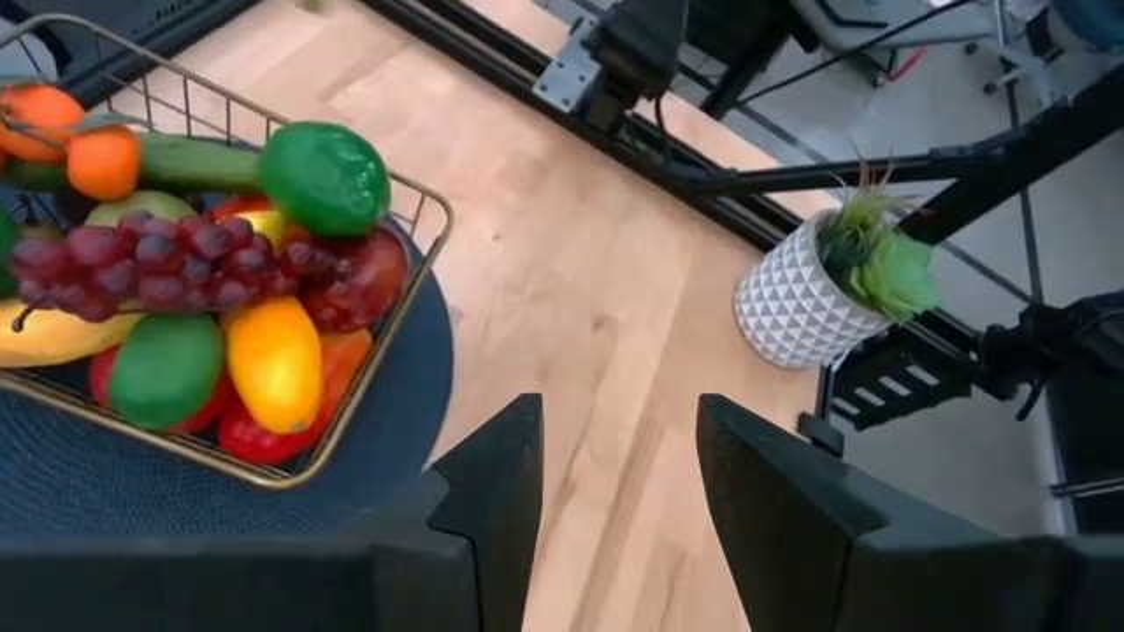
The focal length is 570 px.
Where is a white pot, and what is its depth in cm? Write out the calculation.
Position in the image: (801, 322)
Edge pixels: (772, 251), (834, 359)
Apparent size = √((834 - 772)² + (359 - 251)²) = 125 px
True size ≈ 12.9 cm
Depth = focal length × true size / apparent size = 570 × 12.9 / 125 = 58.8 cm
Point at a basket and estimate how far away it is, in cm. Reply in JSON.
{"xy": [162, 93], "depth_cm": 49.1}
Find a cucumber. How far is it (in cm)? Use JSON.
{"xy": [194, 165], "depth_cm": 36.3}
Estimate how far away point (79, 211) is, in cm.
36.2
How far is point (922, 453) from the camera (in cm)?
184.0
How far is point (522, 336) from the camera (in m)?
0.520
